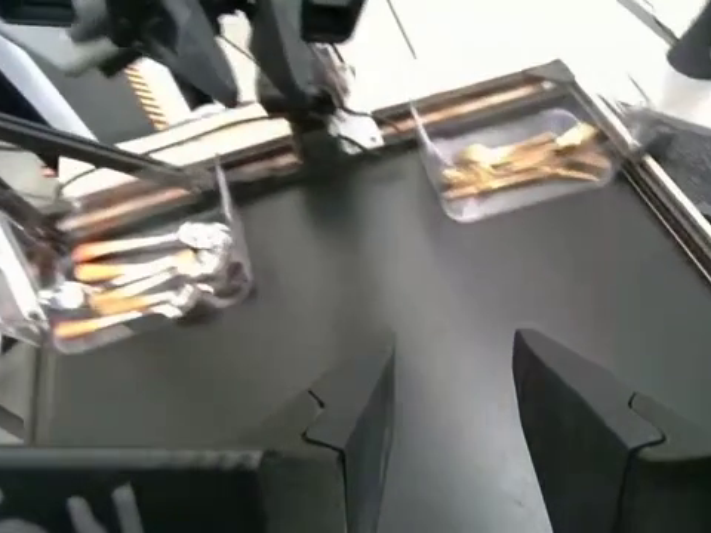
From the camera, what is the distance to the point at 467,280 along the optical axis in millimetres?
538

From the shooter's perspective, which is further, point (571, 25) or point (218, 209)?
point (571, 25)

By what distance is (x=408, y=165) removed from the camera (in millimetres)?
649

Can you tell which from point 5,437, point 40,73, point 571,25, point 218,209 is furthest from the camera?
point 571,25

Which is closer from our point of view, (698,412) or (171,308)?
(698,412)

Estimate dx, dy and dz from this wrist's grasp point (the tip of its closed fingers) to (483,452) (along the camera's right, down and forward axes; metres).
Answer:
(0.098, 0.156, 0.330)

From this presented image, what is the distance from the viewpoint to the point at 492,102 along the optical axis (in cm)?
67.3

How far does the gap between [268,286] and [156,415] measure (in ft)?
0.581

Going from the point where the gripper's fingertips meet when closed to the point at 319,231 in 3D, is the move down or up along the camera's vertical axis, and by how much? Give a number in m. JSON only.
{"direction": "up", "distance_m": 0.063}

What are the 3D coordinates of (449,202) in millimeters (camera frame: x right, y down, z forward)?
(121, -82, 601)

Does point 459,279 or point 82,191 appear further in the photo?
point 82,191

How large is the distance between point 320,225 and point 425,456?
308 millimetres

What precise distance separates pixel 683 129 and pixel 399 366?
0.896 metres

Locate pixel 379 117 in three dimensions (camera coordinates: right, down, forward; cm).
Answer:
(3.7, -21.5, 68.9)

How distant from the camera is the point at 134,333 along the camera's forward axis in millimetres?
569

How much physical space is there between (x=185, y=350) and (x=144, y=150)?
0.333 meters

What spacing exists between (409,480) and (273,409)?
15.4 cm

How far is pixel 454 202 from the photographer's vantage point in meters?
0.601

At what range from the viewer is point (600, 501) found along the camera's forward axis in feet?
0.202

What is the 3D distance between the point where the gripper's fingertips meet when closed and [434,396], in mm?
387

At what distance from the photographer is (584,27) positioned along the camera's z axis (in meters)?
2.155

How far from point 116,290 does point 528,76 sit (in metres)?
0.625

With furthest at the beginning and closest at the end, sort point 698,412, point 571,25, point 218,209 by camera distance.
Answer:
point 571,25, point 218,209, point 698,412

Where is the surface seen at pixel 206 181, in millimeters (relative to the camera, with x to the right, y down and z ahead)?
(-194, -112, 654)

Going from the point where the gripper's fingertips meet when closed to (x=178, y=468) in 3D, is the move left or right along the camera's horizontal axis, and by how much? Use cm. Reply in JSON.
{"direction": "left", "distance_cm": 3.5}

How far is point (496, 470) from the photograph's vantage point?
1.399ft

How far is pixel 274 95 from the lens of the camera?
55.1cm
